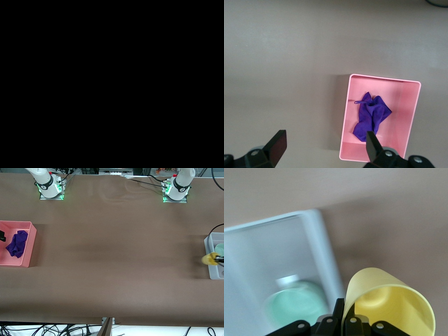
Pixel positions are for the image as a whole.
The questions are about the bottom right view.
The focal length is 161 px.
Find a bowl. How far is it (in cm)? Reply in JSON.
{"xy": [296, 305], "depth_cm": 37.5}
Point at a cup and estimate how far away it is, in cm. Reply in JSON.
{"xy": [389, 305], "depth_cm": 21.4}
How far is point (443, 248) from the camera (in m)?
0.340
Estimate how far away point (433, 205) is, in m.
0.308
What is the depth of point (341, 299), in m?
0.159
